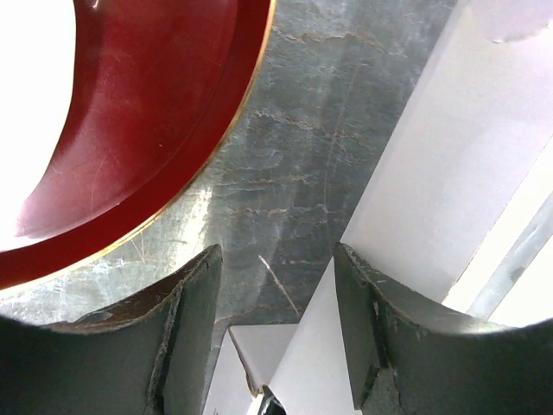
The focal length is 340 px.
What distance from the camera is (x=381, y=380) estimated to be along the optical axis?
0.08m

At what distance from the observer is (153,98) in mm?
169

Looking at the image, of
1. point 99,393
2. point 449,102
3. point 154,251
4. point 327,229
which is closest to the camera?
point 99,393

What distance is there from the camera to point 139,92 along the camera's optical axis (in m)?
0.17

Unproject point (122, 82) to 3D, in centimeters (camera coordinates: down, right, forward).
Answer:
(-6.1, -7.6, 16.1)

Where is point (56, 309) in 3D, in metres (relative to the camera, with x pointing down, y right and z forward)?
(0.056, -0.125, 0.186)

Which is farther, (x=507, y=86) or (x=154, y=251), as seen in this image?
(x=154, y=251)

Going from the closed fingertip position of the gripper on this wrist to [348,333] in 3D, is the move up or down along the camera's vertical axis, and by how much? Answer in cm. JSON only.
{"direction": "down", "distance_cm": 2.4}

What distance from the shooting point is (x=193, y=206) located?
20.1 centimetres

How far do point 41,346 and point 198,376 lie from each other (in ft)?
0.24

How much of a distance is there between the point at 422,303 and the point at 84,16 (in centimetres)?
17.5

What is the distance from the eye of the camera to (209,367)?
0.814ft

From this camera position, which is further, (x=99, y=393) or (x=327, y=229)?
(x=327, y=229)

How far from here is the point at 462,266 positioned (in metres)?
0.12

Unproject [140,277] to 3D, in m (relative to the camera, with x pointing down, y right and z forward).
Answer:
(0.041, -0.084, 0.201)

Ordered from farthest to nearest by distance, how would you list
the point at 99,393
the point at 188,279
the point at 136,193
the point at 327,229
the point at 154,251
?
1. the point at 327,229
2. the point at 154,251
3. the point at 136,193
4. the point at 188,279
5. the point at 99,393

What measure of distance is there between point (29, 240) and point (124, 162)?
0.06 metres

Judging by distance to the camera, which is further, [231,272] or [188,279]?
[231,272]

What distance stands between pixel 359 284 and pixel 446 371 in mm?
47

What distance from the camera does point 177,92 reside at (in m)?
0.17

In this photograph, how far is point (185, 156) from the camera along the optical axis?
177mm

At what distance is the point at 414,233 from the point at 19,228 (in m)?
0.18

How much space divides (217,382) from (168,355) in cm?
19.3

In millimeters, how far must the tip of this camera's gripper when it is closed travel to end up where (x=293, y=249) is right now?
97

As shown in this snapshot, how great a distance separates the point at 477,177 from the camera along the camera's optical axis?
0.11m

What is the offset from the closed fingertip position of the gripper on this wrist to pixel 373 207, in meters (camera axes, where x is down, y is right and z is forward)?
(-0.019, 0.041, -0.004)

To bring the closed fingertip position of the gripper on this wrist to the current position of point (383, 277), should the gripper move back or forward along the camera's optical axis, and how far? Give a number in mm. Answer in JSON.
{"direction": "back", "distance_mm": 49}
